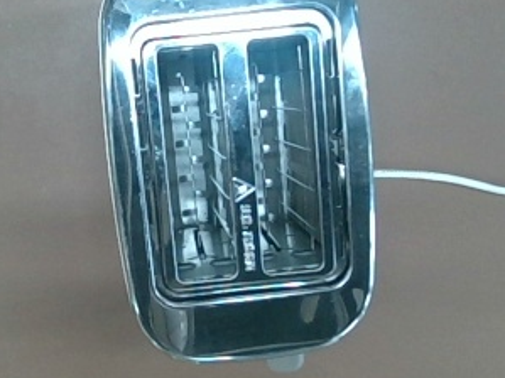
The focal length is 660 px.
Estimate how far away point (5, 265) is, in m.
0.572
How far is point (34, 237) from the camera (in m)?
0.570
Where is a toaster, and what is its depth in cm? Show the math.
Location: (232, 156)
Edges: (110, 170), (371, 142)
Span in pixels = √((371 - 110)² + (170 - 142)²) = 262 px
Actual span ≈ 15.5 cm
Distance from the camera = focal length × actual span / span in pixels = 660 × 15.5 / 262 = 39.0 cm
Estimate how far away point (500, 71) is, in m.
0.561
